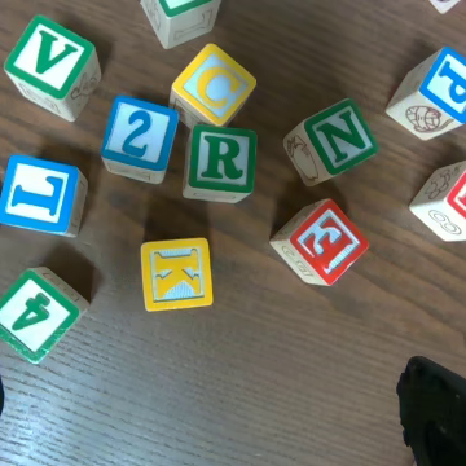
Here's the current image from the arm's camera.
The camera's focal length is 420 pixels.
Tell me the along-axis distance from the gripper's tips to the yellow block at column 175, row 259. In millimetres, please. 90
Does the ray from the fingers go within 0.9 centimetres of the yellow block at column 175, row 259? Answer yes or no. no
